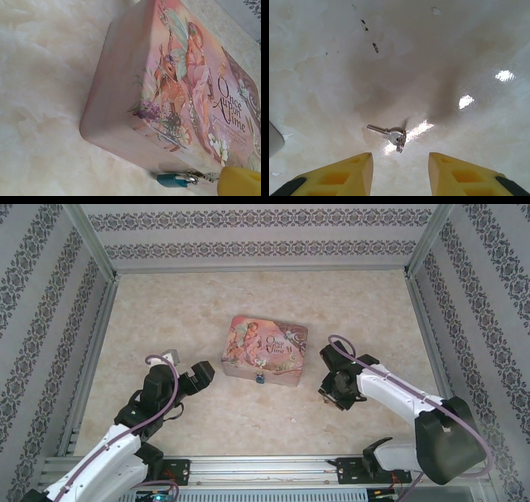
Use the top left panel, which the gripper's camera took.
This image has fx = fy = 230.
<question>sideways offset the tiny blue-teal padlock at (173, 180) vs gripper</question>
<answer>0.077 m right</answer>
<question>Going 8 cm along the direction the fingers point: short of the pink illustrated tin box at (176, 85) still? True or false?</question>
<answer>true</answer>
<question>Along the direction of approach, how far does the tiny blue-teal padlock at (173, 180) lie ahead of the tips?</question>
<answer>0.114 m</answer>
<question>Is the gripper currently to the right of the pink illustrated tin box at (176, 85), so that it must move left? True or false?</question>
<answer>false</answer>
